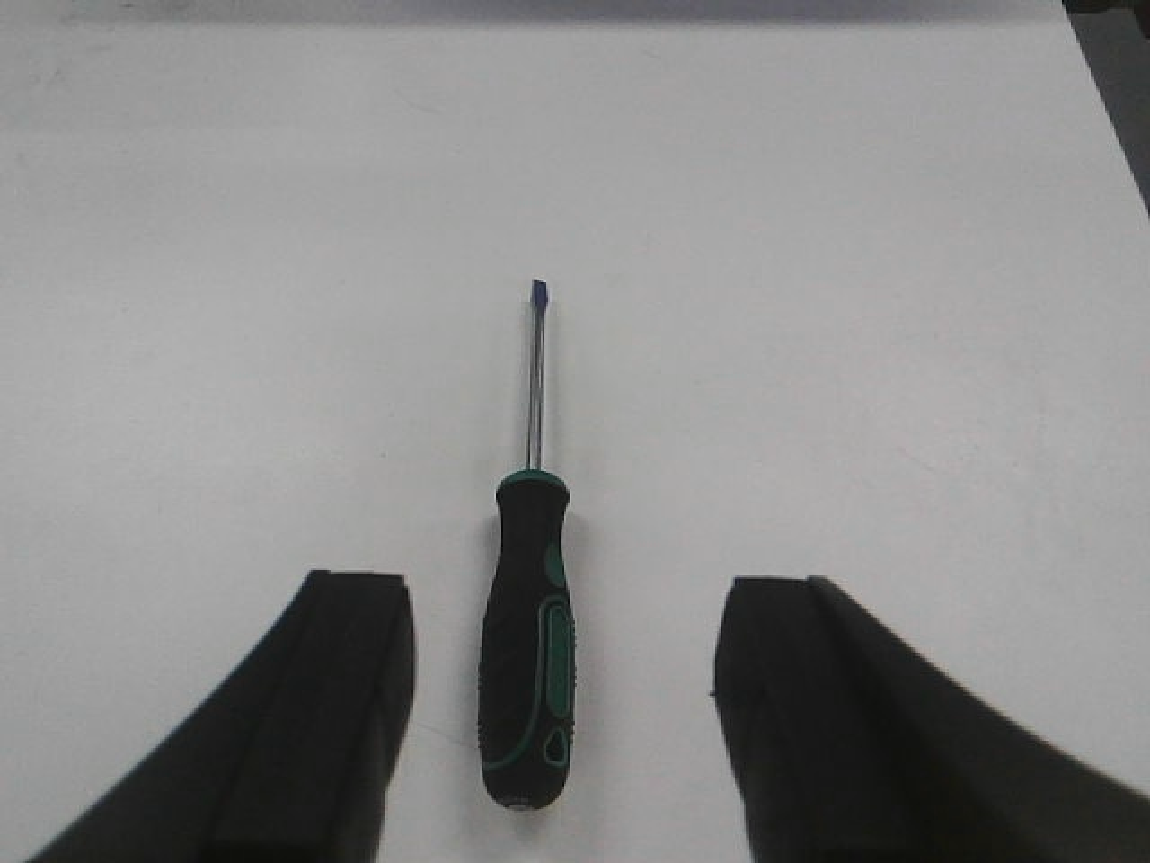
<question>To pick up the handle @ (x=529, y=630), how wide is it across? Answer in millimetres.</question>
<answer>about 29 millimetres</answer>
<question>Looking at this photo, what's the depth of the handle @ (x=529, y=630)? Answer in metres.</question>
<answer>about 0.282 metres</answer>
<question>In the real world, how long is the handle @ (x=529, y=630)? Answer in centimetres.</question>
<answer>about 10.9 centimetres</answer>
